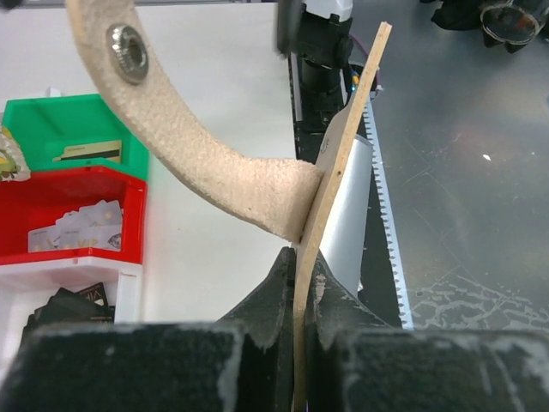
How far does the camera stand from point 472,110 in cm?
60.2

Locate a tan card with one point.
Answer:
(89, 152)

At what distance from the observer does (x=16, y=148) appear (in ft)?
1.476

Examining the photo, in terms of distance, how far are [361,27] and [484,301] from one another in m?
0.535

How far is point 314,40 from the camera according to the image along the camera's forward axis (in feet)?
1.676

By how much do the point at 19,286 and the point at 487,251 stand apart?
2.002 feet

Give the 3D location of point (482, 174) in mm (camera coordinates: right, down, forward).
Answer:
(323, -49, 547)

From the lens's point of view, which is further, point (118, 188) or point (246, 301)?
point (118, 188)

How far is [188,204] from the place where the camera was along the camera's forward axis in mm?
549

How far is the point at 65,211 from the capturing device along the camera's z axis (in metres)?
0.545

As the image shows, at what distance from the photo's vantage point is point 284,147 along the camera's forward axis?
0.587m

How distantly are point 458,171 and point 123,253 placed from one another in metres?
0.489

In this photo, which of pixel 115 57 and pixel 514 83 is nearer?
pixel 115 57

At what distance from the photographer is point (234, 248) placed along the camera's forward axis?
20.38 inches

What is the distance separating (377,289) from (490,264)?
0.164 m

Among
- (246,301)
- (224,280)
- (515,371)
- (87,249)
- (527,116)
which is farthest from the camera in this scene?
(527,116)

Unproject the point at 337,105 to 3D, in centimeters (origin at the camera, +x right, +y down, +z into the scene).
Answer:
(10.5, -16.7, 60.7)

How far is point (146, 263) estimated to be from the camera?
514 millimetres
